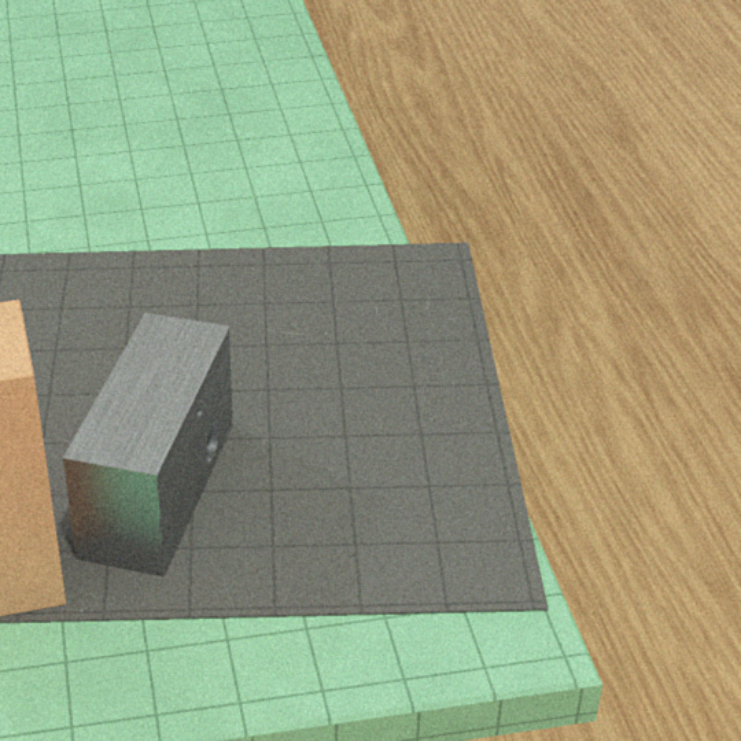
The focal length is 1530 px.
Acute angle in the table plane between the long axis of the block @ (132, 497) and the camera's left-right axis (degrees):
77
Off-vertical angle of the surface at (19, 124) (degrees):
90
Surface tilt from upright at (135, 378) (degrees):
90
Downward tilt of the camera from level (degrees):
39
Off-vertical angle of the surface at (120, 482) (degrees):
0
